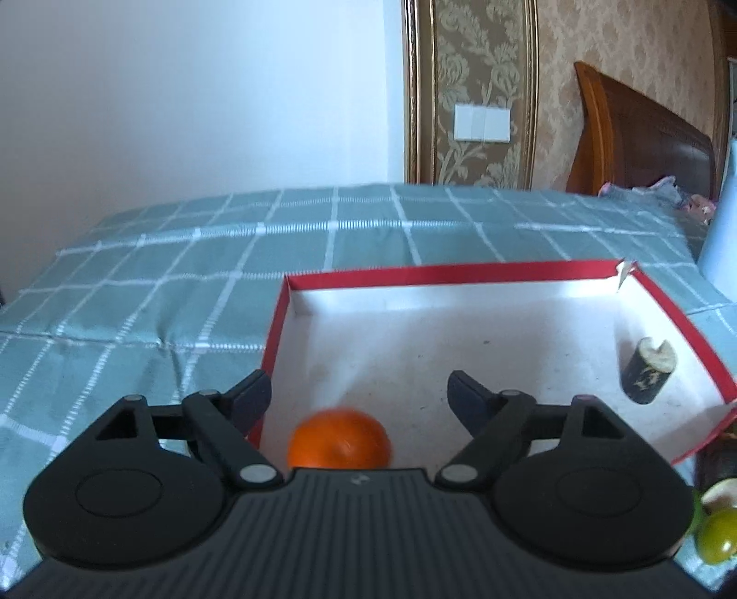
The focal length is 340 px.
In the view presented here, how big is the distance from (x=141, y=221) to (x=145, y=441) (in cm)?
53.8

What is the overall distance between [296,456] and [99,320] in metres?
0.259

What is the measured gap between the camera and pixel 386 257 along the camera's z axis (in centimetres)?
34.5

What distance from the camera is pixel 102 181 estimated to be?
625 millimetres

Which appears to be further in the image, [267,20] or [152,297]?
[267,20]

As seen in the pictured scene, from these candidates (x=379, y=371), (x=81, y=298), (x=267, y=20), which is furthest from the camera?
(x=267, y=20)

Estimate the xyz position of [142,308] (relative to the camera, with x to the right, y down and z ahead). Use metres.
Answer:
(-0.203, 0.015, 0.275)

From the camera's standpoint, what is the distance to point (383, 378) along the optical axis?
0.675ft

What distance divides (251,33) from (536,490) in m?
0.835

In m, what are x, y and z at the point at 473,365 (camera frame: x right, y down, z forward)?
(0.074, 0.048, 0.210)

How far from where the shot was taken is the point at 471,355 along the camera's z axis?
217mm

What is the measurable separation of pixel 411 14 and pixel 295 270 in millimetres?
631

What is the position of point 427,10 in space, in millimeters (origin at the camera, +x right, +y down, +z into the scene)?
(149, -609, 548)

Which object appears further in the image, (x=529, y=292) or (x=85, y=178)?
(x=85, y=178)

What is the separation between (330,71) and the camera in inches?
26.00

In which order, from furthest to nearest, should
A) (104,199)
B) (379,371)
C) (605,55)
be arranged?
(605,55) → (104,199) → (379,371)

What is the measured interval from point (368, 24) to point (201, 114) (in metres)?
0.435

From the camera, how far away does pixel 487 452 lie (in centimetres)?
6.7

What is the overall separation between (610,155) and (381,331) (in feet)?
3.448

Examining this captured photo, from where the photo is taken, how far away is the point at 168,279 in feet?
1.047

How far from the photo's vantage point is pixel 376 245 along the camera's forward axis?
1.204 ft

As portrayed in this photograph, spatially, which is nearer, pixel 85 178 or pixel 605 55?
pixel 85 178

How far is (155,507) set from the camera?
0.145ft
